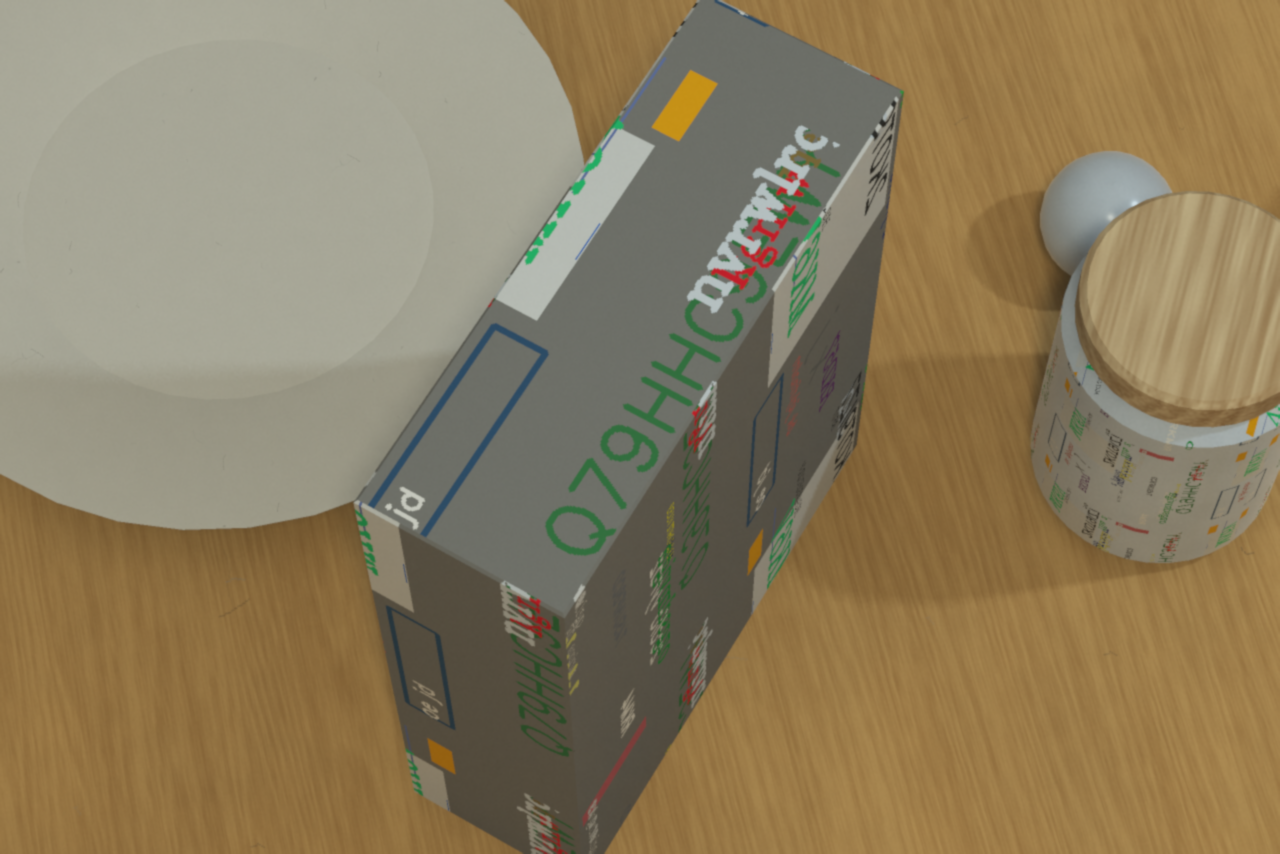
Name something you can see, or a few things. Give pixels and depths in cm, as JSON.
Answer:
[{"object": "plate", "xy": [253, 238], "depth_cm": 103.1}]

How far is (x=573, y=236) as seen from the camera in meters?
0.792

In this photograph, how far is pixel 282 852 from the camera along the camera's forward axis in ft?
3.109

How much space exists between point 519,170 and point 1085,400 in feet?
0.710

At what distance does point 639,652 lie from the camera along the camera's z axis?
84.9 centimetres

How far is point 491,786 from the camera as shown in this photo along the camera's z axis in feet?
2.967

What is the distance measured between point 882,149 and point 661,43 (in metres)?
0.257

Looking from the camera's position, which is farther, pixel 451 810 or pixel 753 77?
pixel 451 810

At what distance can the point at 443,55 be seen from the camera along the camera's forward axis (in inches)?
41.42

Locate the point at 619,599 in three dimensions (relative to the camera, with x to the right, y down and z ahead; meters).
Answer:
(-0.005, 0.043, 0.795)

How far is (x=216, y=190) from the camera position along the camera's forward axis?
3.407ft

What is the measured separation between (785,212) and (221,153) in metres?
0.305

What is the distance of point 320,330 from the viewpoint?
3.336 feet

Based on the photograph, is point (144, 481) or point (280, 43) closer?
point (144, 481)

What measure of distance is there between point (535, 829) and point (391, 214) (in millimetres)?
224

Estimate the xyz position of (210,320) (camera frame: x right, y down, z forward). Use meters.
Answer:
(-0.136, -0.034, 1.018)

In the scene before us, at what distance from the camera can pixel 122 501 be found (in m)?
0.981

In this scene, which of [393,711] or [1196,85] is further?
[1196,85]
